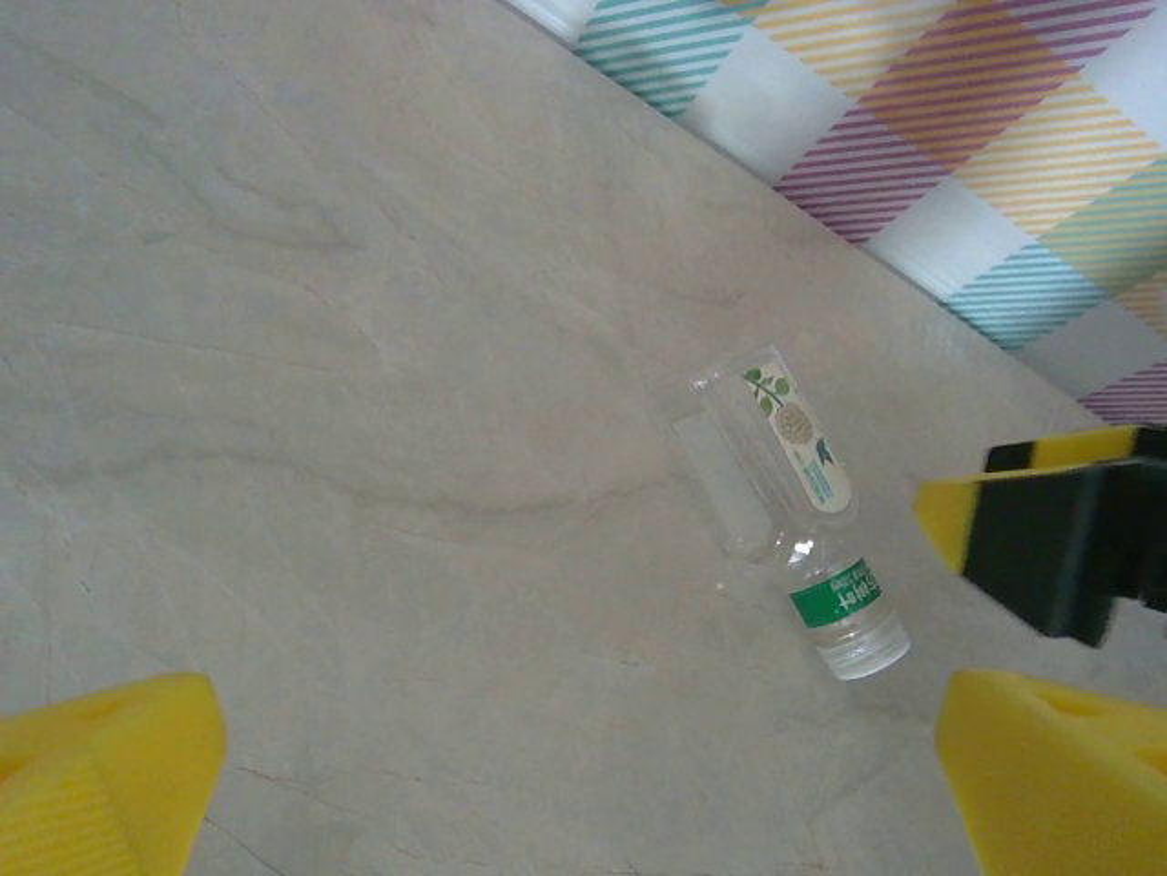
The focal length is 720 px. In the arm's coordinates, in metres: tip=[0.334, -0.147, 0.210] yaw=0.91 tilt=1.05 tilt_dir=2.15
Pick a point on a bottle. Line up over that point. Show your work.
Bottle: at (779, 493)
Where the gripper would land: (295, 786)
Offset right in the picture ≈ 0.186 m
Offset up in the picture ≈ 0.126 m
Picture right, in the arm's axes = (cos(yaw), sin(yaw)) = (cos(0.91), sin(0.91)) = (0.614, 0.790)
Picture up, in the arm's axes = (-sin(yaw), cos(yaw)) = (-0.790, 0.614)
Move = offset right × picture right + offset up × picture up = 0.186 × (0.614, 0.790) + 0.126 × (-0.790, 0.614) = (0.015, 0.224) m
Target = tip + move = (0.334, -0.147) + (0.015, 0.224) = (0.349, 0.077) m
Length of the move = √(0.015² + 0.224²) = 0.225 m
Lined up already (within 0.02 m)? 0.225 ≥ 0.02, so no
